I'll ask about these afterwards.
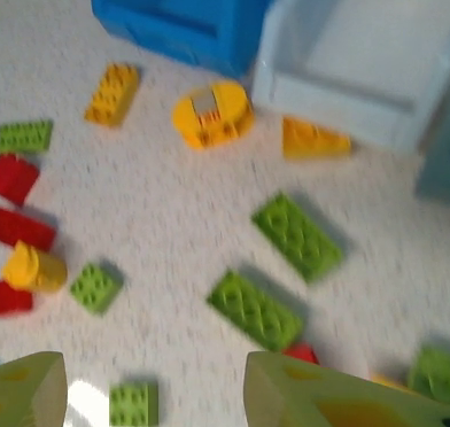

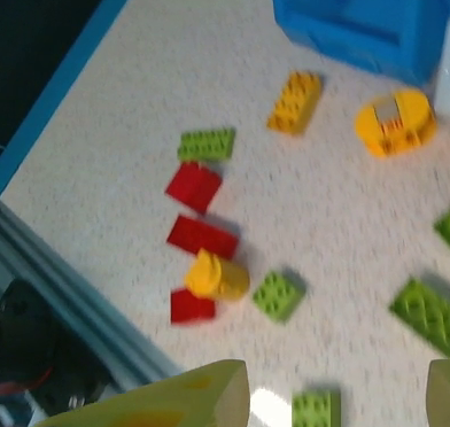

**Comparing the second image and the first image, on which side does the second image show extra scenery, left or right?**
Left.

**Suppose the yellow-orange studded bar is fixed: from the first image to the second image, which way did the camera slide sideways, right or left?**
Left.

